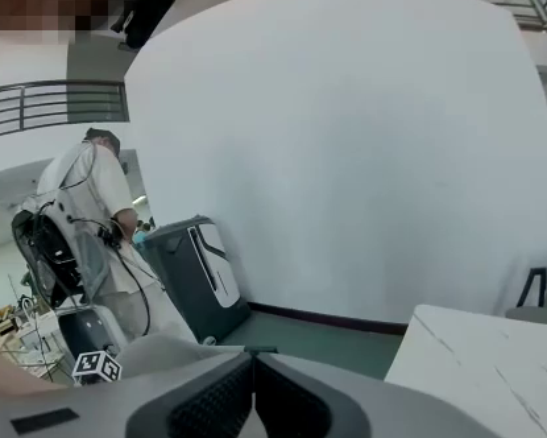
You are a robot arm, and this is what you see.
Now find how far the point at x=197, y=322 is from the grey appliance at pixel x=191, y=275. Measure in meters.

About 0.38 metres

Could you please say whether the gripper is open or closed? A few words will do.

It looks closed

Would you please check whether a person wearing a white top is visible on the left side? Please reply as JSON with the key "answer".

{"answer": "yes"}

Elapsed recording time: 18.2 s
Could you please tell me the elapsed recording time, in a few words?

18.2 s

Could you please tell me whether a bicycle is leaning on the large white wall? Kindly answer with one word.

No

